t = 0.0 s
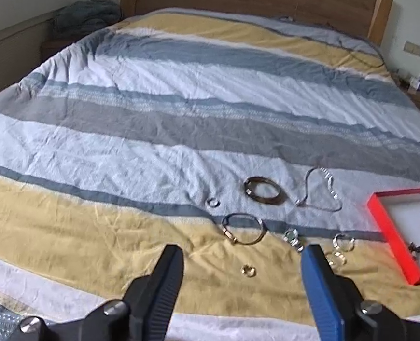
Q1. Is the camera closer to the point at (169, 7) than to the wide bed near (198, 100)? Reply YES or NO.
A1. NO

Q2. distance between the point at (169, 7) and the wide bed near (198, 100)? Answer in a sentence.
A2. The actual distance between the point at (169, 7) and the wide bed near (198, 100) is close to 131.2 centimetres.

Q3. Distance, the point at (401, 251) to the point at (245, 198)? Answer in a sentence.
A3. Between the point at (401, 251) and the point at (245, 198), the distance is 30.3 centimetres.

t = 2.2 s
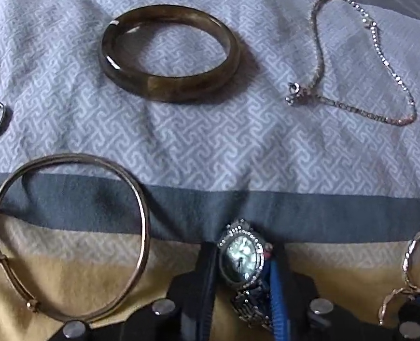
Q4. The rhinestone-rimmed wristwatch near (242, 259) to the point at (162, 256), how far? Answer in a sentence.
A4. Measured point to point, the rhinestone-rimmed wristwatch near (242, 259) and the point at (162, 256) are 3.0 centimetres apart.

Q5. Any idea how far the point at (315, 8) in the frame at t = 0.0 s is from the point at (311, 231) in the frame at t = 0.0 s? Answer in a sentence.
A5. A string stretched from the point at (315, 8) in the frame at t = 0.0 s to the point at (311, 231) in the frame at t = 0.0 s would measure 174.0 centimetres.

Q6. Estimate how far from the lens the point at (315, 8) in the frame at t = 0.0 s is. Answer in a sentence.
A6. The camera is separated from the point at (315, 8) in the frame at t = 0.0 s by 165.3 centimetres.

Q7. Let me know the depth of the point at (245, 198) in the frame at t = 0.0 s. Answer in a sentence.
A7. The point at (245, 198) in the frame at t = 0.0 s has a depth from the camera of 53.2 centimetres.

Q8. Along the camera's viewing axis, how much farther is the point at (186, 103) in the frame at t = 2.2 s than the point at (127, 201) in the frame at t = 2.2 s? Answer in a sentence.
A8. How much farther the point at (186, 103) in the frame at t = 2.2 s is than the point at (127, 201) in the frame at t = 2.2 s from the camera: 2.2 centimetres.

